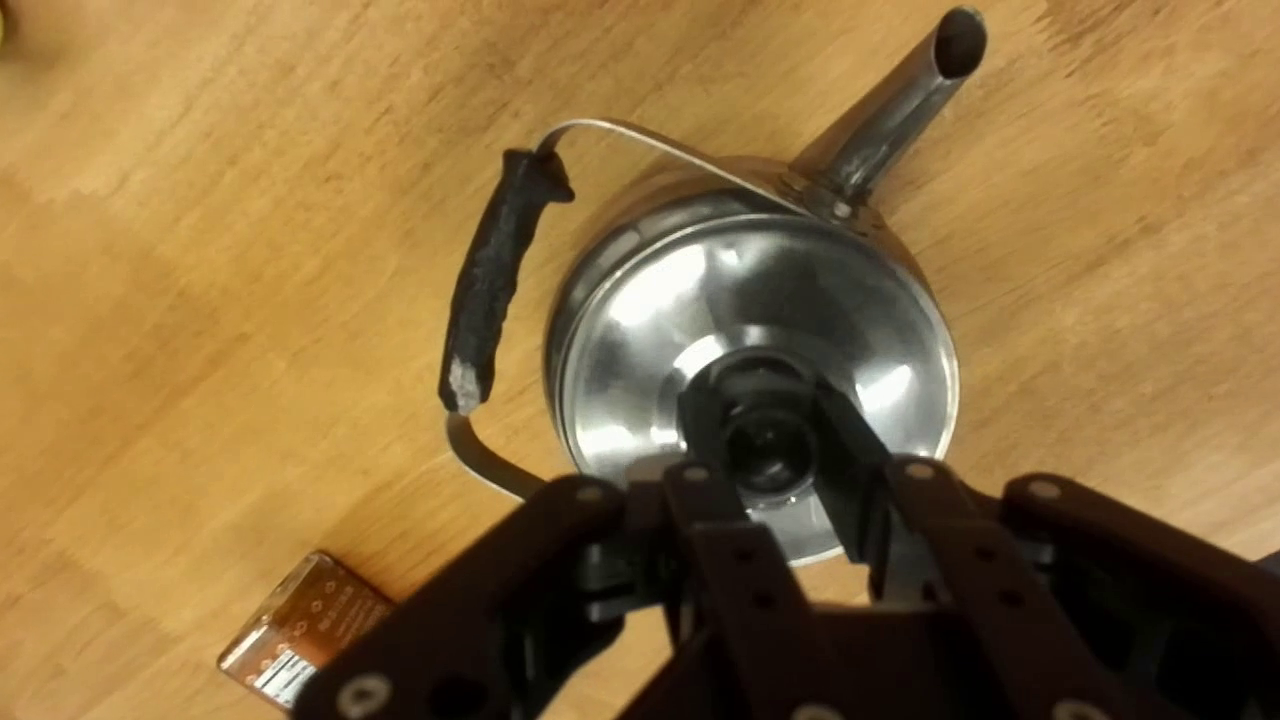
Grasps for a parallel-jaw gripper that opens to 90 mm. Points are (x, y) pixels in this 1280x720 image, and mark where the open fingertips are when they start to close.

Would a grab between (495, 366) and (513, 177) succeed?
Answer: No

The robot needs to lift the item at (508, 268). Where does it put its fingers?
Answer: [[446, 248], [564, 285]]

